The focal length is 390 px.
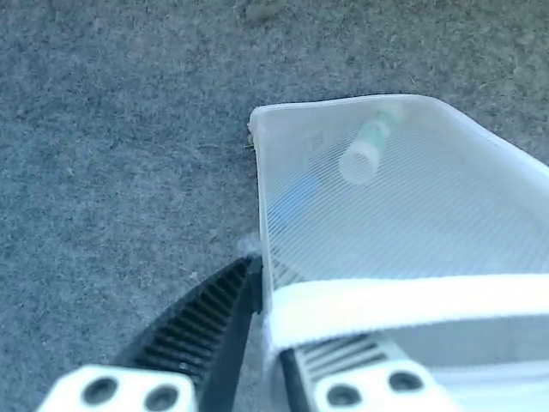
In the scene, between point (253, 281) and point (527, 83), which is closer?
point (253, 281)

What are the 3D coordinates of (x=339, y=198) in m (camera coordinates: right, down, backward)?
(0.043, -0.004, -0.254)

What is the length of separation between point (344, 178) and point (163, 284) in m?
0.183

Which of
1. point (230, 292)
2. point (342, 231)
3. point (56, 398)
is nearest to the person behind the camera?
point (56, 398)

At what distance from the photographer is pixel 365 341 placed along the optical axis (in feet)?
0.300

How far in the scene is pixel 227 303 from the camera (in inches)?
4.33

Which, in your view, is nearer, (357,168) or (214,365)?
(214,365)

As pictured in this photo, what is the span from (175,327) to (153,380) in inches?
0.88

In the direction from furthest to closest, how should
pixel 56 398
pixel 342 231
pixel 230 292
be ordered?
1. pixel 342 231
2. pixel 230 292
3. pixel 56 398

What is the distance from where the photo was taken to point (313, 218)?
0.812 ft

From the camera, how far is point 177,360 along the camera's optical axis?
0.292ft

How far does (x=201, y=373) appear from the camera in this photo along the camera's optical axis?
0.277 feet

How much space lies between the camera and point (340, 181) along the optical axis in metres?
0.260

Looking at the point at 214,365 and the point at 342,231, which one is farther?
the point at 342,231

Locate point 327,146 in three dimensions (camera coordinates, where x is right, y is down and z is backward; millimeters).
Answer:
(40, -43, -288)

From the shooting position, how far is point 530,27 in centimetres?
31.1

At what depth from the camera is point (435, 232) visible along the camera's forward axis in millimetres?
244

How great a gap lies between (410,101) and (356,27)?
75 mm

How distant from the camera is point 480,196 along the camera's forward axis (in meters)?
0.251

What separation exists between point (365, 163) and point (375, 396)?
206 mm

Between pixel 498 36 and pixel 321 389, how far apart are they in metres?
0.341

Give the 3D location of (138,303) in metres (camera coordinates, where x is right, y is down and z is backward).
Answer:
(-0.116, 0.085, -0.333)

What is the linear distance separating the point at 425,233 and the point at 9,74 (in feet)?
1.210
